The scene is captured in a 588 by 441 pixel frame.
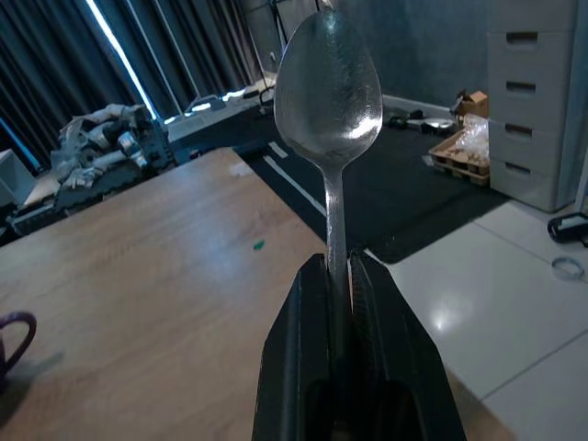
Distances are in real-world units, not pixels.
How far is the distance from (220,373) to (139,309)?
132 millimetres

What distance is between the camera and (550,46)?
1049mm

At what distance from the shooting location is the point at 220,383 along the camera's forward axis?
0.240 metres

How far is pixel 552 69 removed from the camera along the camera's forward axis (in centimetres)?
107.4

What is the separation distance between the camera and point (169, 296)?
0.341 m

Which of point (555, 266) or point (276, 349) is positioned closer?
point (276, 349)

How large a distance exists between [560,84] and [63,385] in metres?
1.323

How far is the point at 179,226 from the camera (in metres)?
0.454

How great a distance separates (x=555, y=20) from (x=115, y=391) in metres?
1.284

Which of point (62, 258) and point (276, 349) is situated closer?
point (276, 349)

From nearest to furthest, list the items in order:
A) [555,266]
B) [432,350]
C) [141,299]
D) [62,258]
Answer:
[432,350] < [141,299] < [62,258] < [555,266]

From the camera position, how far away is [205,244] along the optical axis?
1.306 feet

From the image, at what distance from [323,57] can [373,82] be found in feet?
0.066

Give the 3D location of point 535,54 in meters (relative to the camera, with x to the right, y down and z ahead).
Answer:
(0.709, -0.474, 1.104)

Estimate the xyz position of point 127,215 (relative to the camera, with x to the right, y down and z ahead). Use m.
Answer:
(-0.243, 0.000, 0.541)

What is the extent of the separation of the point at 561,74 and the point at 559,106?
0.092 metres

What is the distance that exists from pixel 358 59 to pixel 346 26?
16 mm

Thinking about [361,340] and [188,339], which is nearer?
[361,340]

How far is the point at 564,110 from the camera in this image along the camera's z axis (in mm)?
1104

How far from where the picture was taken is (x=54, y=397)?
0.279 meters

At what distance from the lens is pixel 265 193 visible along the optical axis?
454 mm

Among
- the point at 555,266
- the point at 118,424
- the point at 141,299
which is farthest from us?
the point at 555,266

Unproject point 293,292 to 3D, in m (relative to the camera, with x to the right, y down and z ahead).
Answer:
(0.000, 0.018, 0.086)
